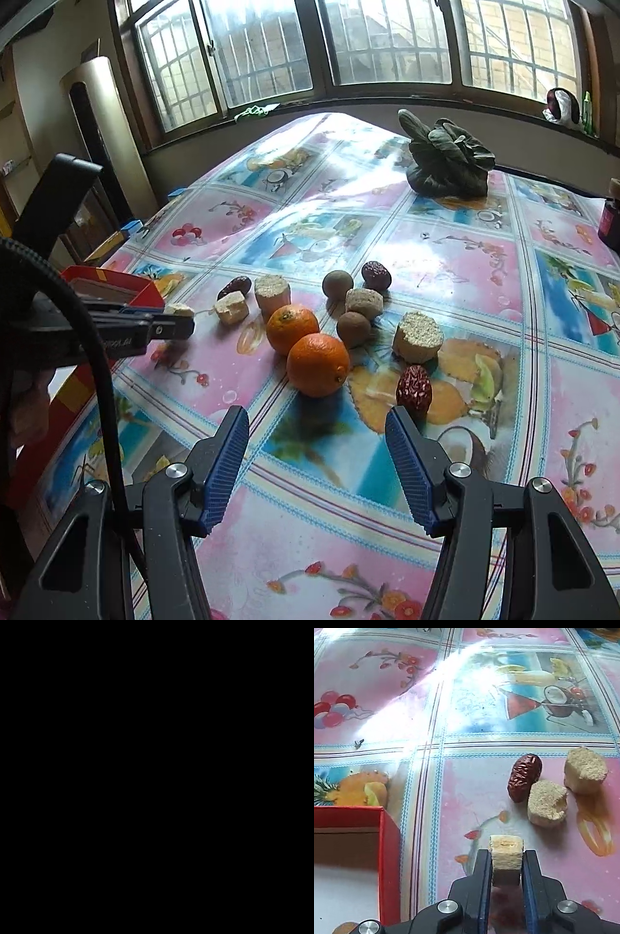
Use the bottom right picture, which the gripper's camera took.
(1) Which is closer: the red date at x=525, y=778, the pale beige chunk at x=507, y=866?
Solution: The pale beige chunk
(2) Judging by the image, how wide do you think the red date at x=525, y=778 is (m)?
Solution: 0.016 m
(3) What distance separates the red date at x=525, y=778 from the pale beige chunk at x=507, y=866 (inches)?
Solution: 2.3 in
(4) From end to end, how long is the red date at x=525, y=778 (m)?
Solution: 0.032 m
